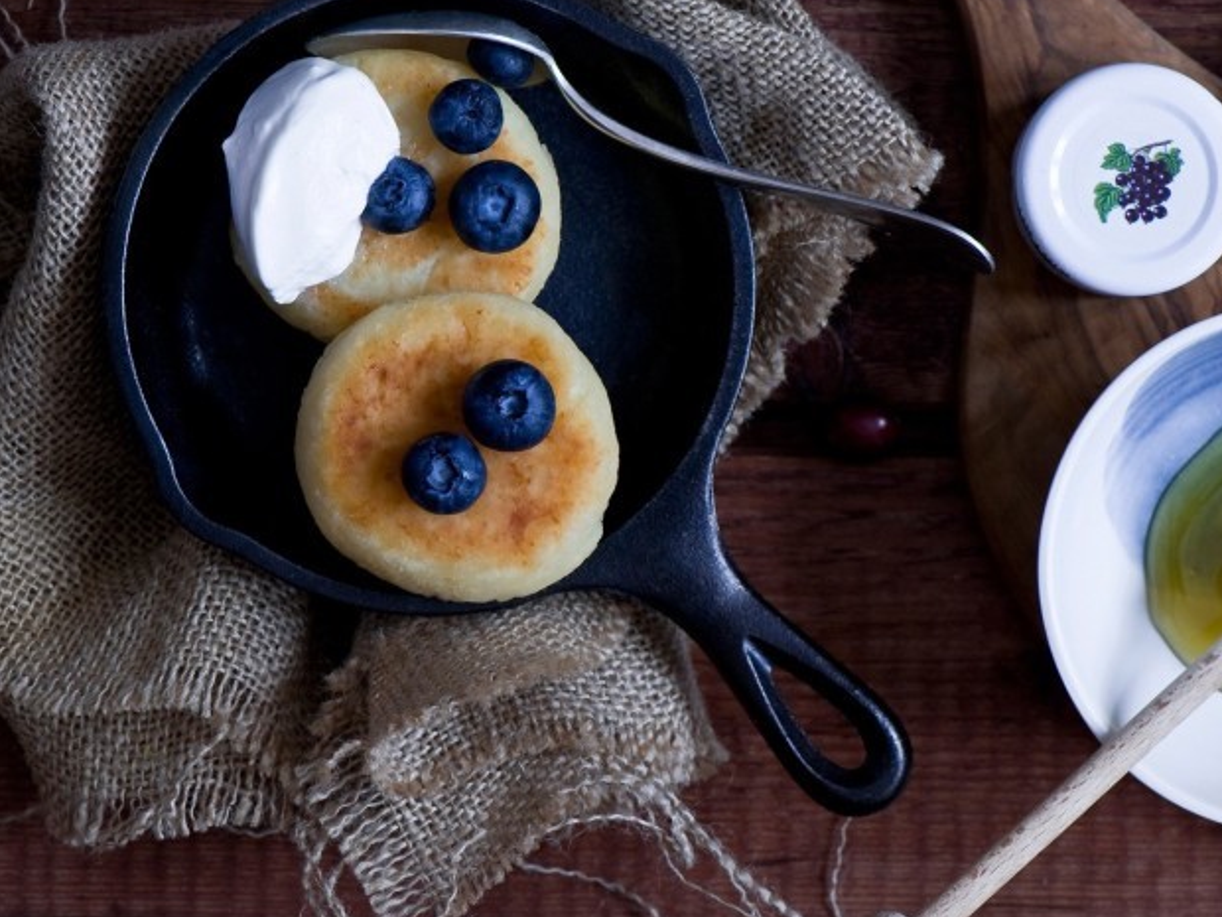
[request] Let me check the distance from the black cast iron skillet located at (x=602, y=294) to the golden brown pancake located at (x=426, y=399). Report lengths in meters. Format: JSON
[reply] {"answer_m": 0.06}
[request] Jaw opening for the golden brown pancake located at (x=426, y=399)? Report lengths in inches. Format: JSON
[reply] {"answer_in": 3}
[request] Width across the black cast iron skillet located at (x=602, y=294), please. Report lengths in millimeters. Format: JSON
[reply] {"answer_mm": 154}
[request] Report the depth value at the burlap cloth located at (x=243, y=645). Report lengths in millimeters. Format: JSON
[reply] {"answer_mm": 607}
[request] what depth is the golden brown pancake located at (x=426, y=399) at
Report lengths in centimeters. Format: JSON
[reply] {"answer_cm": 59}
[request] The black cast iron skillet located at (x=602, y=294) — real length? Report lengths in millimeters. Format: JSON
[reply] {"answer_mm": 232}
